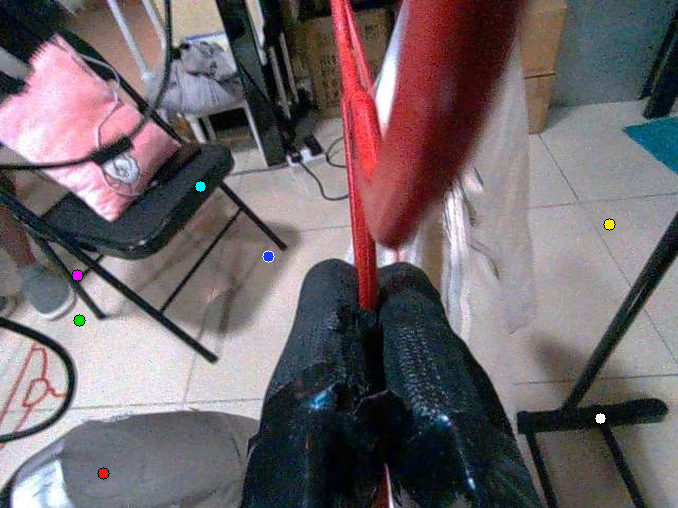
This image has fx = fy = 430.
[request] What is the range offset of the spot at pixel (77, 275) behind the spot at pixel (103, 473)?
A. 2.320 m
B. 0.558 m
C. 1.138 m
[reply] C. 1.138 m
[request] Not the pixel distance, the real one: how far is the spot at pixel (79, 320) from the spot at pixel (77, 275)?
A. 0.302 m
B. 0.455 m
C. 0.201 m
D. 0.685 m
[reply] C. 0.201 m
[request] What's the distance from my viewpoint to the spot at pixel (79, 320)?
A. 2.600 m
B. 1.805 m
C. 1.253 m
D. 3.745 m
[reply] C. 1.253 m
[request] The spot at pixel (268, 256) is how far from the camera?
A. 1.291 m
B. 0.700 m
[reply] A. 1.291 m
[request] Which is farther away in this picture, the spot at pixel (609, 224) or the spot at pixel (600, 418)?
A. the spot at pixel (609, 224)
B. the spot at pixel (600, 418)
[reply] A. the spot at pixel (609, 224)
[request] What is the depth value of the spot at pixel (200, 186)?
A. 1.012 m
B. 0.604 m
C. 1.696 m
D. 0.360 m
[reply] A. 1.012 m
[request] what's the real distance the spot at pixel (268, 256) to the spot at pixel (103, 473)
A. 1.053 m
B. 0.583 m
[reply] A. 1.053 m
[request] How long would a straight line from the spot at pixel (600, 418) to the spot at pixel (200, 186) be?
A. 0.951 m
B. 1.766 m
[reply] A. 0.951 m
